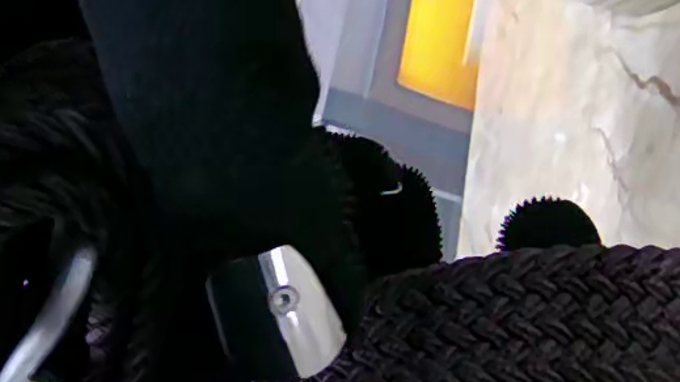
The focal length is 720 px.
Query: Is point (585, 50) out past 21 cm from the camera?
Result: Yep.
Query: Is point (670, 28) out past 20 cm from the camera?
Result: Yep.
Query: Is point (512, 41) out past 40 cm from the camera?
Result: Yep.
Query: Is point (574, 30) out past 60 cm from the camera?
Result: Nope.
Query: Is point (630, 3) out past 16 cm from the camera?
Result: Yep.
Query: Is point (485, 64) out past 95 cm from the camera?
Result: Nope.
